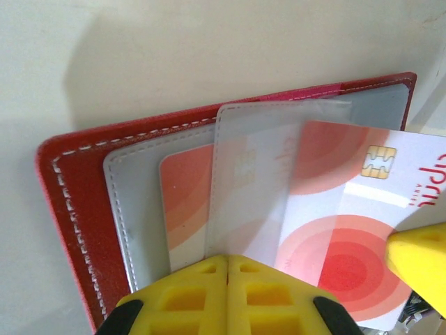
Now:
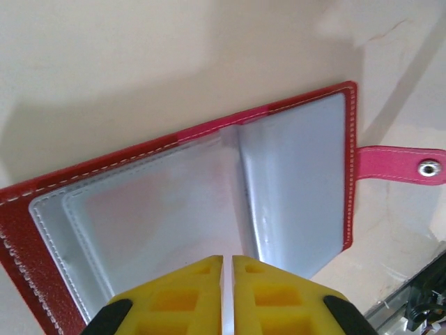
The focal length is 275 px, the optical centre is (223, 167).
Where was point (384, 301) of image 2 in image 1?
hidden
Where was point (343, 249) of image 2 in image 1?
hidden
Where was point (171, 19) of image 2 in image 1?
out of view
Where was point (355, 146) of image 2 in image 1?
hidden
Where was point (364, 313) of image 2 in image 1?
hidden
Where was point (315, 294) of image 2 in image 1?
on the gripper
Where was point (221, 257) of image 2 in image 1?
on the gripper
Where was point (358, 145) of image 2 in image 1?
hidden
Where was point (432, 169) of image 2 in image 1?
out of view
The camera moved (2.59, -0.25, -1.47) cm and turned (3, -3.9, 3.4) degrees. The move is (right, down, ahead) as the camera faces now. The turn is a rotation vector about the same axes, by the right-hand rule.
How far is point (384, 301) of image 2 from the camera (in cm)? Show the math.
Match in image 1: hidden, so can't triangulate
Depth by eye ≈ 25.7 cm
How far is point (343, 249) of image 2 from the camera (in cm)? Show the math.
Match in image 1: hidden, so can't triangulate
Depth by eye ≈ 17.0 cm
